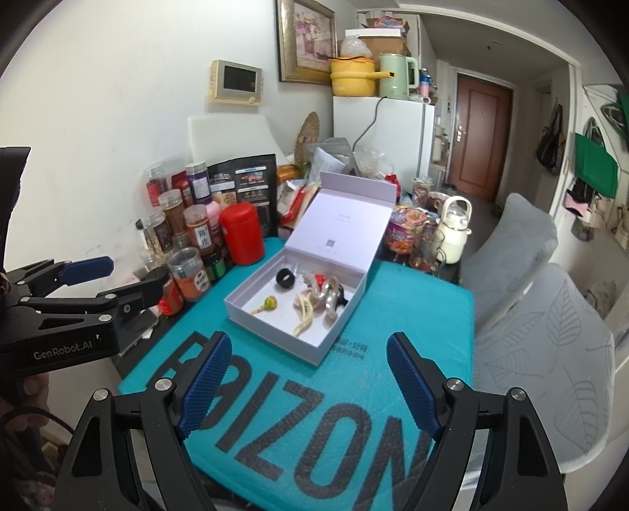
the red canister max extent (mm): 167
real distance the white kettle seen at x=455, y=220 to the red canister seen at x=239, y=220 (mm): 568
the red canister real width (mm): 98
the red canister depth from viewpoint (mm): 578
